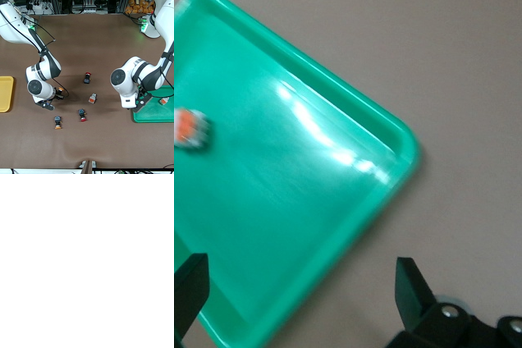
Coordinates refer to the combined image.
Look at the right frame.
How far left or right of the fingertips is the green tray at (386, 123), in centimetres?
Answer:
right: 6.5
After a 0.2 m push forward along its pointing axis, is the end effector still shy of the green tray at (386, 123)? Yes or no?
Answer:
No
